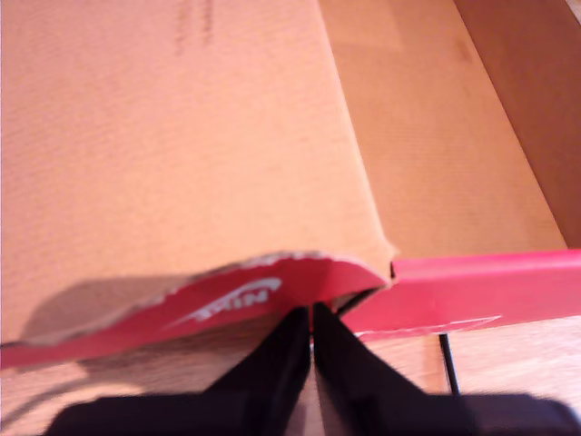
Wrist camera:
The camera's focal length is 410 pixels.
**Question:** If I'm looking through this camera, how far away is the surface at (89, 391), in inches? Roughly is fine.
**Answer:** about 7 in

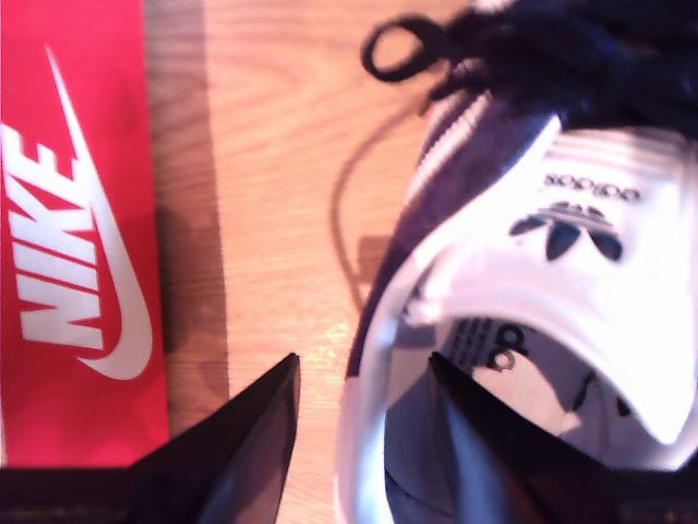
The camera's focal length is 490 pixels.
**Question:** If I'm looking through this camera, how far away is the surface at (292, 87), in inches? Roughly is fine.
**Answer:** about 8 in

